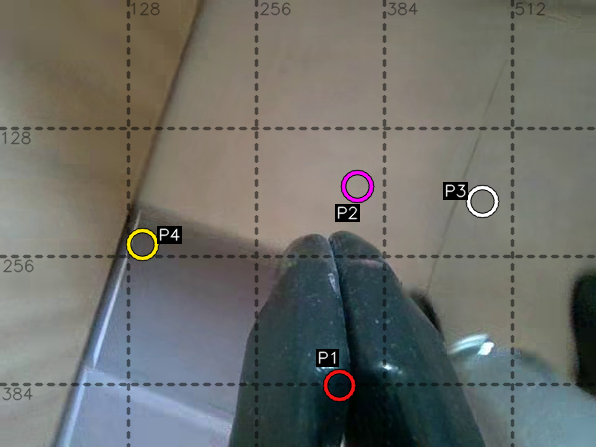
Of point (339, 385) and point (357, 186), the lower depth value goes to point (339, 385).
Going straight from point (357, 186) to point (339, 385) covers 61.2 cm.
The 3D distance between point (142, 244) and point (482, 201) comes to 60.0 cm.
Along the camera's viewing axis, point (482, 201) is 62.9 cm out.
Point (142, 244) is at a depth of 69.4 cm.
